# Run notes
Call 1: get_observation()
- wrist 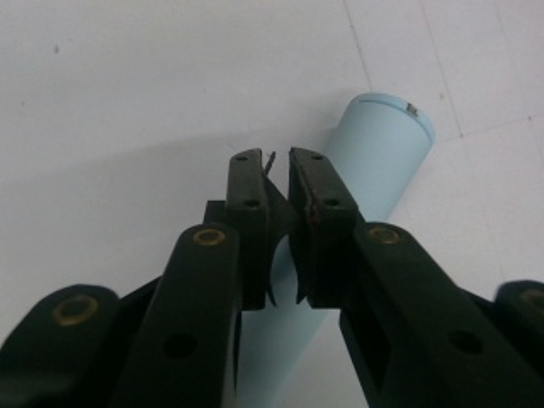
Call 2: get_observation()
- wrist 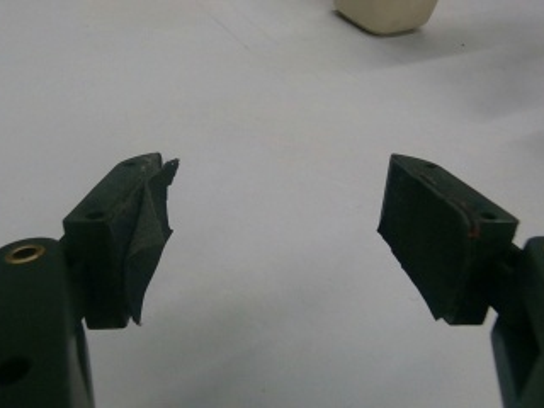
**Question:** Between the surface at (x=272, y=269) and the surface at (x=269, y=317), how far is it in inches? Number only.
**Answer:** 0.9

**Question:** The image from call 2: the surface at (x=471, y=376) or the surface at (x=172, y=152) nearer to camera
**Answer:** surface at (x=471, y=376)

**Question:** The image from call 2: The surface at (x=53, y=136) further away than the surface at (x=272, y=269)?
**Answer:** Yes.

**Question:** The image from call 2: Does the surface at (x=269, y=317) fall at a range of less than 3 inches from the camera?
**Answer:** No.

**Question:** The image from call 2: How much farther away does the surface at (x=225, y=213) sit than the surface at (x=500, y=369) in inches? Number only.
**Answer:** 4.0

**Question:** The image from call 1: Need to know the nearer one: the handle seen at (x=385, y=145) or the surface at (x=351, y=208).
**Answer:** surface at (x=351, y=208)

